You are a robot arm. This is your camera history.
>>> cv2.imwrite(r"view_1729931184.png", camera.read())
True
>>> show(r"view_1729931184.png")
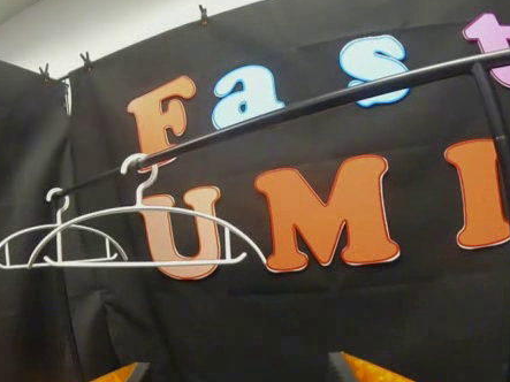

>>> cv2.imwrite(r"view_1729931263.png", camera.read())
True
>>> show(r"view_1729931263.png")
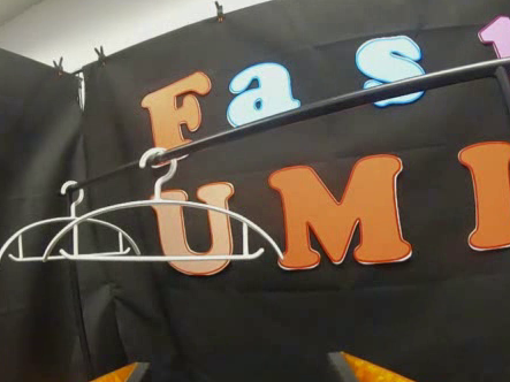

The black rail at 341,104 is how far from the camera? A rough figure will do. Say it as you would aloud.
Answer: forty centimetres
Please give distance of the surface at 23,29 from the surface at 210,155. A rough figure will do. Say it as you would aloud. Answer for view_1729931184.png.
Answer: two hundred nine centimetres
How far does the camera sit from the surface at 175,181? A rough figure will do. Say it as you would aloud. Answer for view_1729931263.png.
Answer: one hundred twelve centimetres
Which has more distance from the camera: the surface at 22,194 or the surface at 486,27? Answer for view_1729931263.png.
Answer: the surface at 22,194
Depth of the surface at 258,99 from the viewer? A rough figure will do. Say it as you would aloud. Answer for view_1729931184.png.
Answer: one hundred three centimetres
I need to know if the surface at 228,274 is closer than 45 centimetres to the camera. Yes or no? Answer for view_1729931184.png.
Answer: no
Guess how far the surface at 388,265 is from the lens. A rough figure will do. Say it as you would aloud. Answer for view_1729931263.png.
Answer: eighty-six centimetres
